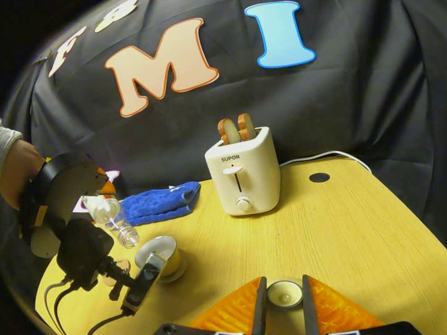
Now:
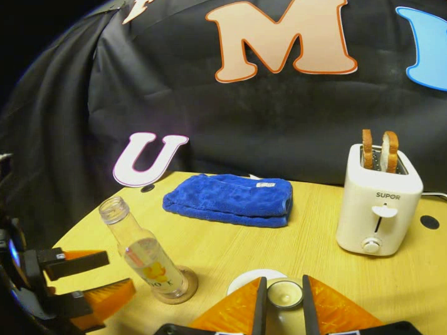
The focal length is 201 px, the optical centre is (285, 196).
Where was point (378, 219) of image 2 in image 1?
[236, 179]
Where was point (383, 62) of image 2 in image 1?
[238, 62]
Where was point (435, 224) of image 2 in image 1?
[325, 177]
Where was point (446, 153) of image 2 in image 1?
[316, 115]
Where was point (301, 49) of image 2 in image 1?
[174, 74]
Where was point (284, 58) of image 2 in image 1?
[164, 85]
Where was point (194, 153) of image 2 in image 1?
[127, 183]
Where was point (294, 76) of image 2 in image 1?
[175, 96]
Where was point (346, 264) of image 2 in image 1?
[235, 228]
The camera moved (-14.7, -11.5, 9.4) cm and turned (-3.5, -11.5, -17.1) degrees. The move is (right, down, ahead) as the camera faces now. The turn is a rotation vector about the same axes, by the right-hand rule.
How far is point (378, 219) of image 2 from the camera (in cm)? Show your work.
Match in image 1: (236, 179)
Lens distortion: too large to triangulate
Depth ≈ 29.3 cm
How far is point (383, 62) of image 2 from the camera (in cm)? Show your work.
Match in image 1: (238, 62)
Lens distortion: too large to triangulate
Depth ≈ 34.6 cm
